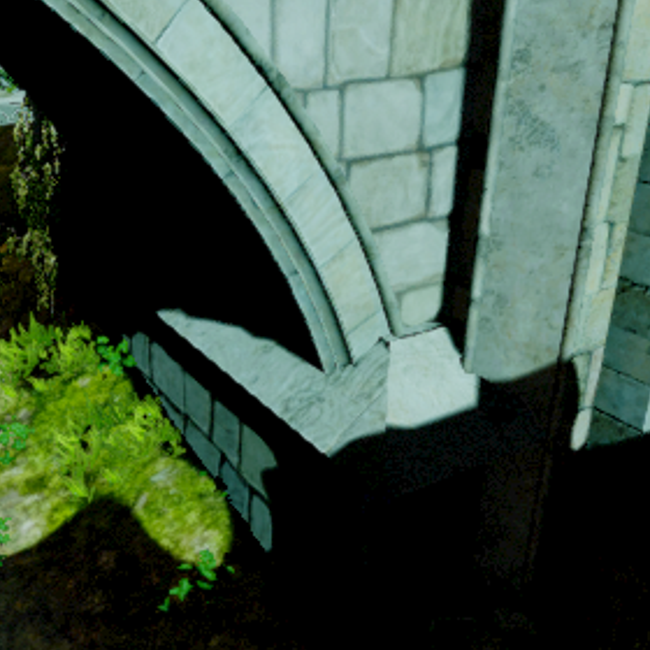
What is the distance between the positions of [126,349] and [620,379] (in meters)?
4.13

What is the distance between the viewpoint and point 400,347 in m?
4.45

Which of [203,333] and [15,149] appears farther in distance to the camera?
[15,149]

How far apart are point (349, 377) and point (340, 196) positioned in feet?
3.64

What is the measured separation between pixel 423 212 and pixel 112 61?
203cm

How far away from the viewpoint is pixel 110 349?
6.94m

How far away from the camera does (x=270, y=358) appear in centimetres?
484

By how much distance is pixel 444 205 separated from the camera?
4.45 metres

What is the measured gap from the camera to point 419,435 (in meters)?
4.14

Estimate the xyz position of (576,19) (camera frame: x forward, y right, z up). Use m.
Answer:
(3.73, 1.21, 1.50)

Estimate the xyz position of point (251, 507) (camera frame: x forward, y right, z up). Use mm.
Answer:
(5339, -546, -1274)

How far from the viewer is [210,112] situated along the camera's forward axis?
10.8ft

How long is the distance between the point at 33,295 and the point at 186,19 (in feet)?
17.1

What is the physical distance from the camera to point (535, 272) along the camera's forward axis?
4265 mm

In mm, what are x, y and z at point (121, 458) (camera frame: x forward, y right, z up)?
(5957, -1673, -1070)

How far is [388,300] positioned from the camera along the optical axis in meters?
4.35

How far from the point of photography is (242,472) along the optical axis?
5.36 m

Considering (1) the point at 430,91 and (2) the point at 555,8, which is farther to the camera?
(1) the point at 430,91

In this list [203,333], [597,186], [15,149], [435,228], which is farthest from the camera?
[15,149]

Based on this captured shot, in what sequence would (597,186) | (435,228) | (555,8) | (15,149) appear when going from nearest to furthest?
(555,8) < (597,186) < (435,228) < (15,149)

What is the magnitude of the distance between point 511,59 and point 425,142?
2.02ft

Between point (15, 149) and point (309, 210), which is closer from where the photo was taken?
point (309, 210)

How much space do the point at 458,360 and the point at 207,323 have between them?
185cm
